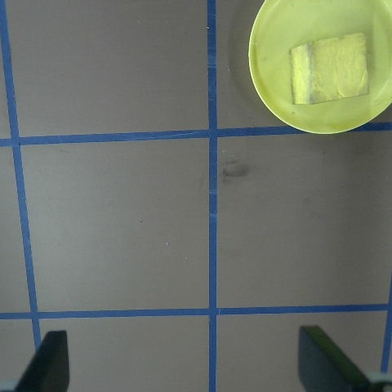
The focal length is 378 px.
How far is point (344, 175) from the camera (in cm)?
46.7
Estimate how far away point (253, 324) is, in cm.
51.7
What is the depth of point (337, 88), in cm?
38.5
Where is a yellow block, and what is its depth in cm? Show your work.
Position in the image: (329, 69)
Endpoints: (324, 39), (334, 100)
Size in the image = √((334 - 324)² + (100 - 39)²) = 62 px
True size ≈ 6.2 cm
Distance = focal length · true size / size in the image = 378 · 6.2 / 62 = 37.8 cm
